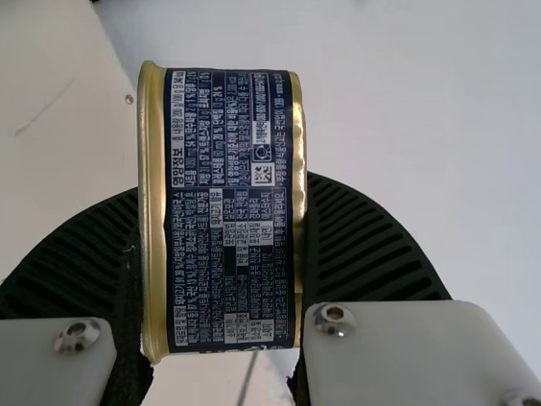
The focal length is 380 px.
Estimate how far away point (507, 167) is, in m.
0.540
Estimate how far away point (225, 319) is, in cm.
10.5
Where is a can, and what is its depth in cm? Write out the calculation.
Position in the image: (221, 132)
Endpoints: (220, 70), (226, 351)
Size in pixels = √((226 − 220)² + (351 − 70)²) = 281 px
Physical size ≈ 8.0 cm
Distance = focal length × physical size / size in pixels = 380 × 8.0 / 281 = 10.8 cm
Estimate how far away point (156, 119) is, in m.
0.102
